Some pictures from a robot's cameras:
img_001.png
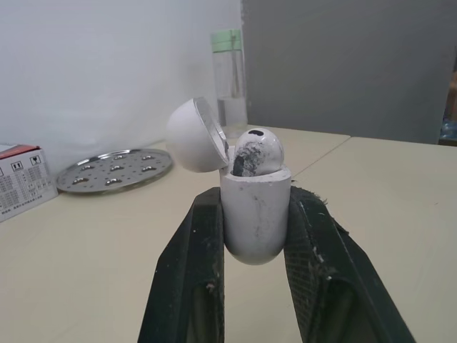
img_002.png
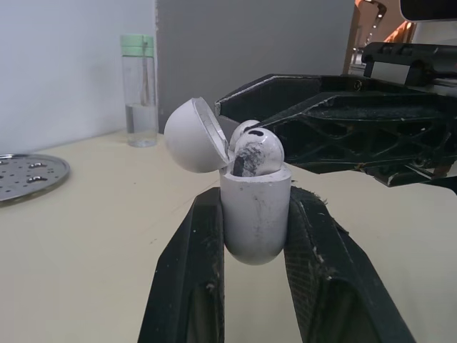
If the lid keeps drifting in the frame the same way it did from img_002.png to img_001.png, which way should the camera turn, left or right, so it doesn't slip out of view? right
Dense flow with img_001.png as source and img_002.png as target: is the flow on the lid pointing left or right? left
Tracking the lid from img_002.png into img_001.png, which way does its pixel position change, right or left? right
